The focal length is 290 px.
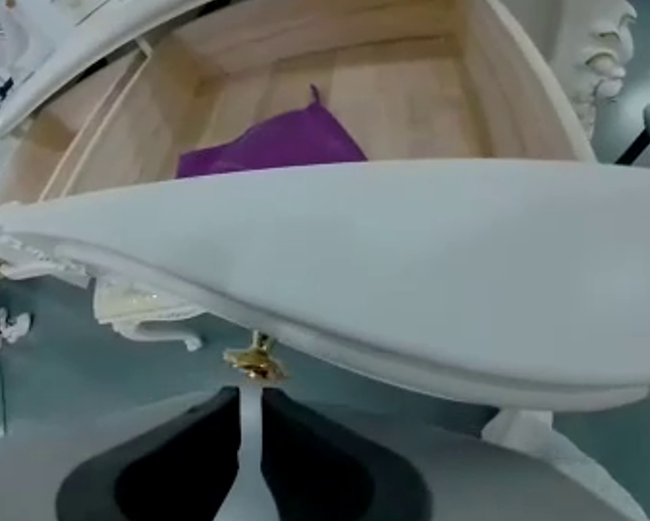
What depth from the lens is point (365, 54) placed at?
9.98 inches

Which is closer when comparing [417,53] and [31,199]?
[417,53]

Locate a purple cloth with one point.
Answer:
[272, 147]

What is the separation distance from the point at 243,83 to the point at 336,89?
115 millimetres

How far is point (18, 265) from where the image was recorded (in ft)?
0.781

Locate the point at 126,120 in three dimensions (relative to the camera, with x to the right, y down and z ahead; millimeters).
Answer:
(-179, -133, 211)

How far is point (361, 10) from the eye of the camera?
227mm

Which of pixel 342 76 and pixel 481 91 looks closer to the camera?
pixel 481 91

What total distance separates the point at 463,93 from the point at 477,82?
16mm

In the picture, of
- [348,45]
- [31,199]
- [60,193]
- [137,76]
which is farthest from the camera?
[31,199]

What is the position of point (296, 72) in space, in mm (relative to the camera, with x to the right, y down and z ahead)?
(-22, -194, 269)

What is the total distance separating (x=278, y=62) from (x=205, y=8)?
10.1 centimetres

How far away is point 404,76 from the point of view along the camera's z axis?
0.233m

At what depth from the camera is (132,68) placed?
0.246 m

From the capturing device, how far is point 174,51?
254 mm

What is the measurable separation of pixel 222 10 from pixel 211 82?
0.306 ft

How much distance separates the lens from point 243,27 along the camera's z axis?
0.807ft

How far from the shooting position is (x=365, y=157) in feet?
0.676
